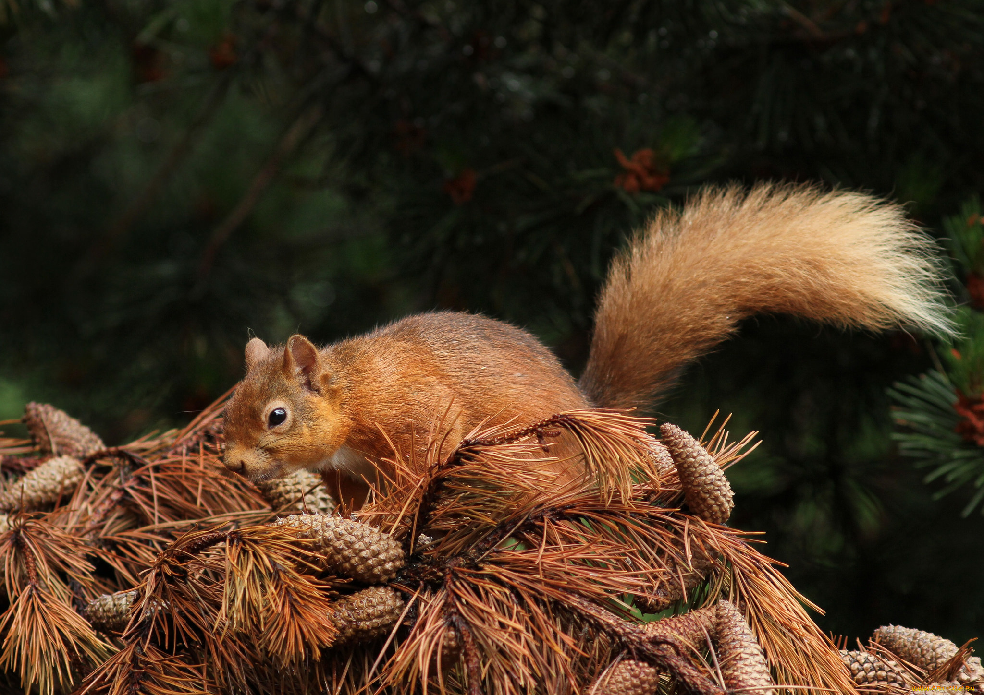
Q: Tell me if the red squirrel at (628,331) would slide into a 3 centimeters opening without touching the sides.
Options: Yes | No
A: No
Q: Measure the small pine cone at (350,546) for me, longest side.
Options: 4.5 centimeters | 2.4 centimeters | 16.0 centimeters | 8.5 centimeters
A: 4.5 centimeters
Q: So which is further, the small pine cone at (350,546) or the red squirrel at (628,331)?
Options: the red squirrel | the small pine cone
A: the red squirrel
